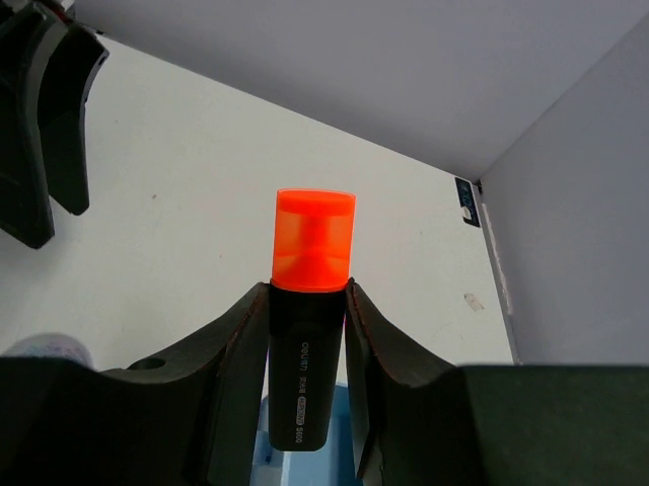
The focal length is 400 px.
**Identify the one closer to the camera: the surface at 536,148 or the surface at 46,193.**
The surface at 46,193.

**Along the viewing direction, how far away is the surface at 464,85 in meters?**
About 0.638 m.

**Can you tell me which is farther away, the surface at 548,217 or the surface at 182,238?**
The surface at 548,217.

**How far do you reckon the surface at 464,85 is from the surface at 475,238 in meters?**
About 0.248 m.

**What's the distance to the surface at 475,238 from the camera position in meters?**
About 0.647 m.

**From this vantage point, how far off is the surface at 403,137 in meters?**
About 0.722 m.

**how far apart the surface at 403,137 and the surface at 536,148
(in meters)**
About 0.226 m.

